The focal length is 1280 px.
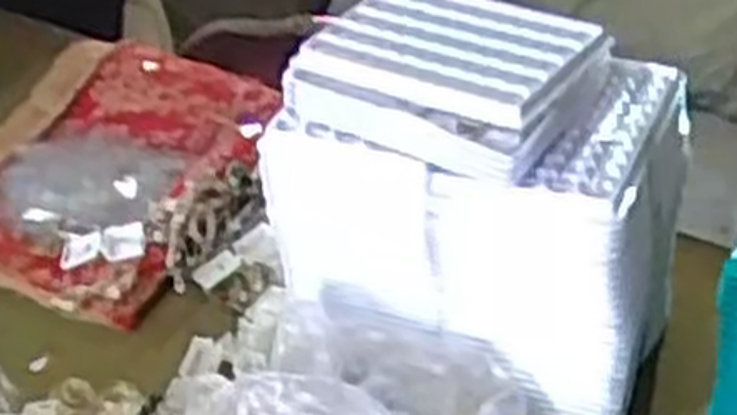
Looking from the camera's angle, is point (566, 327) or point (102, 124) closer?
point (566, 327)

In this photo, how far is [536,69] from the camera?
23.52 inches

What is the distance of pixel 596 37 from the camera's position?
0.62 m

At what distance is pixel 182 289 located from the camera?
2.509 feet

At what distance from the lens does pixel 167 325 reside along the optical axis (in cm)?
75.5

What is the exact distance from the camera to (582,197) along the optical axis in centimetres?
57.6

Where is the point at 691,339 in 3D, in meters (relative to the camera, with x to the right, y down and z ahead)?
(0.197, 0.081, 0.793)

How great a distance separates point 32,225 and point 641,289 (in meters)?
0.41

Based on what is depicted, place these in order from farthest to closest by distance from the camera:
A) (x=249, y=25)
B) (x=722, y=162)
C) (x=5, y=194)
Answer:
1. (x=722, y=162)
2. (x=249, y=25)
3. (x=5, y=194)

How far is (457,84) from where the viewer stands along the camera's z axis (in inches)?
23.15

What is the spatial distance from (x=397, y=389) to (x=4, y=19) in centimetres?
56.9

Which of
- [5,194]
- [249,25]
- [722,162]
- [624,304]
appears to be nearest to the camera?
[624,304]

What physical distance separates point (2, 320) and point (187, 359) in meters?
0.13

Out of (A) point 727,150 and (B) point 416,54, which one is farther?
(A) point 727,150

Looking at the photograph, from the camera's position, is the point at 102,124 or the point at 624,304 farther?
the point at 102,124

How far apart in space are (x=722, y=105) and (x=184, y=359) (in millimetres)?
1222

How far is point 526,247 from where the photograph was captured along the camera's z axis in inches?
23.87

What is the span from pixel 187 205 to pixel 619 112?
28.6 cm

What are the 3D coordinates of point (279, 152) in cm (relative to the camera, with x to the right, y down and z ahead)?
(-4.5, -2.8, 64.6)

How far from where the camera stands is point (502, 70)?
23.53 inches

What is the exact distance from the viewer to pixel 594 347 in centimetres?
62.4

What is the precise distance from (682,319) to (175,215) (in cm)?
31.5

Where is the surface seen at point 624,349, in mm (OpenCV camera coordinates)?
(122, 68, 618)
